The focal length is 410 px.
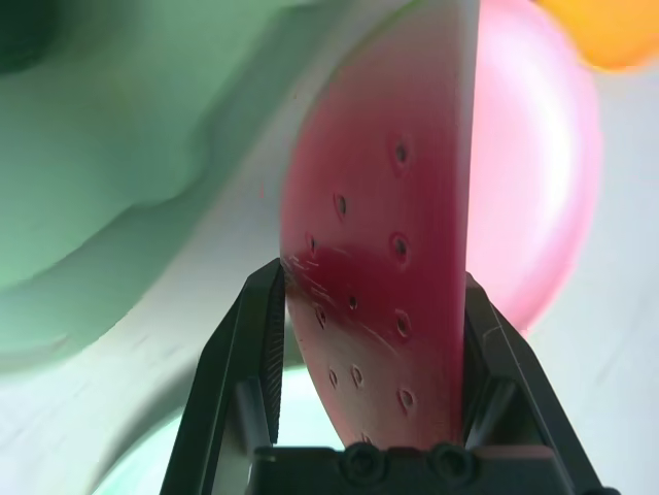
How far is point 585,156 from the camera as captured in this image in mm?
241

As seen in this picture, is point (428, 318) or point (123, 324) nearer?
point (428, 318)

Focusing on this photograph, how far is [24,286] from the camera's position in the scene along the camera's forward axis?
0.481 feet

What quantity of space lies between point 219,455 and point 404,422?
0.05 m

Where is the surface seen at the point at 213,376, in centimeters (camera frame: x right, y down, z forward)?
(-2.2, 2.6, 7.9)

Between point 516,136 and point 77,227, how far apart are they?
218 mm

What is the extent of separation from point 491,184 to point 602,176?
11.1cm

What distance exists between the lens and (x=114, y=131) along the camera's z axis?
14.7 cm

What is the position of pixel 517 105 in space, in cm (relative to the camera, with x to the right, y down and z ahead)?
(10.5, -7.6, 21.8)

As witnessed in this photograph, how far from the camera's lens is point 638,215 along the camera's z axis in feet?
0.99

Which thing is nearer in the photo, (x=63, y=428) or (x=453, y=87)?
(x=453, y=87)

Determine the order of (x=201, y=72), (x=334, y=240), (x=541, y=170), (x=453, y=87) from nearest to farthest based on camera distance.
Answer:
(x=453, y=87)
(x=334, y=240)
(x=201, y=72)
(x=541, y=170)

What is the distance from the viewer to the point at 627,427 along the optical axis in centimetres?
36.4

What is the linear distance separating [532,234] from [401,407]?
19.0cm

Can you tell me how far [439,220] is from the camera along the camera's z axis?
76 mm

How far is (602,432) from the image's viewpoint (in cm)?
34.8

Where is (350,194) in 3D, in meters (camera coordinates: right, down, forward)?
(0.006, -0.012, 0.092)

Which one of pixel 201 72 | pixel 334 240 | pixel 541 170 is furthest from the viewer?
pixel 541 170

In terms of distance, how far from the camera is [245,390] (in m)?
0.08

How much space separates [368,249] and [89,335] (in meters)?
0.13

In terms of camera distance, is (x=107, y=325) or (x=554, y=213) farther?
(x=554, y=213)

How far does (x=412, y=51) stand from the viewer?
0.07 meters

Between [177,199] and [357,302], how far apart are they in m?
0.10
